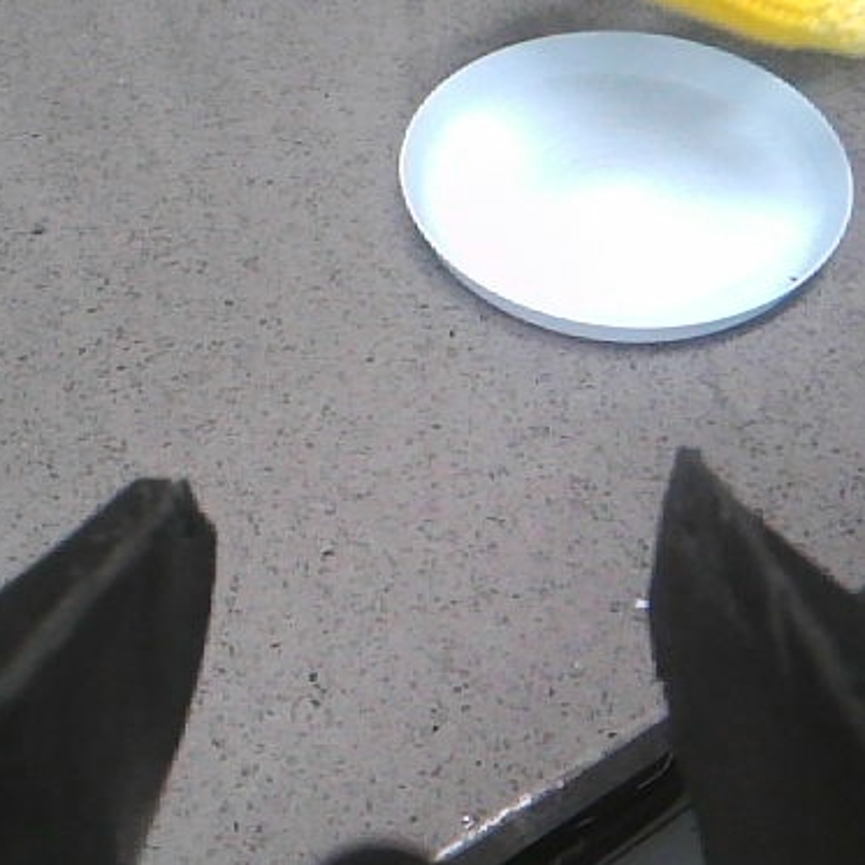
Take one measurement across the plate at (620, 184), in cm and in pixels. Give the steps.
Real size: about 17.9 cm
Edge pixels: (402, 187), (852, 187)
Size in the image = 852 - 402 = 450 px
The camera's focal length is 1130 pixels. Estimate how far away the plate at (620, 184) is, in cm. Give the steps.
Depth = focal length * real size / size in the image = 1130 * 17.9 / 450 = 44.9 cm
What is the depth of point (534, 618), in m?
0.350
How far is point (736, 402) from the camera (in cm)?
40.3
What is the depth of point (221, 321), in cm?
43.8
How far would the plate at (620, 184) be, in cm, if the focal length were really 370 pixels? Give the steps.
Depth = focal length * real size / size in the image = 370 * 17.9 / 450 = 14.7 cm
